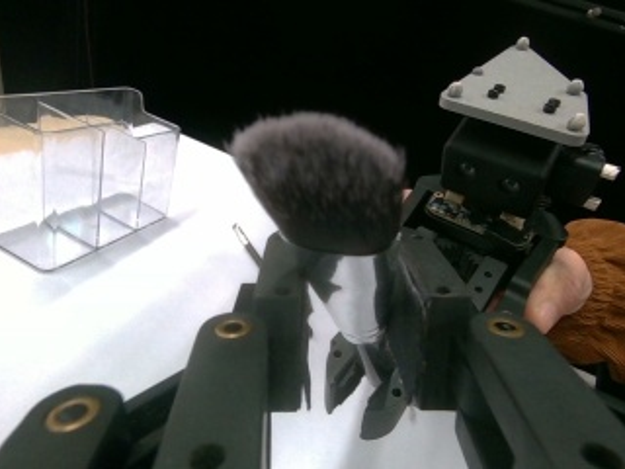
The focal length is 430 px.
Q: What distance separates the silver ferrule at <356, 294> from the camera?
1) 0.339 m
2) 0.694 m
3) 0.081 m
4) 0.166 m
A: 3)
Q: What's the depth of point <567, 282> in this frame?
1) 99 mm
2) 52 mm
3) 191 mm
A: 3)
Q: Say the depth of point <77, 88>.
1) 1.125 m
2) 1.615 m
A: 1)
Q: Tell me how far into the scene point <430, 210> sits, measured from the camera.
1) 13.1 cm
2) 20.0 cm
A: 2)
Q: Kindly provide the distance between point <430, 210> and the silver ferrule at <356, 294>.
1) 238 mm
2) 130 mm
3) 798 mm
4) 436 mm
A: 2)
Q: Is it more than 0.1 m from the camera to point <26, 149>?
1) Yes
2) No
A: 1)
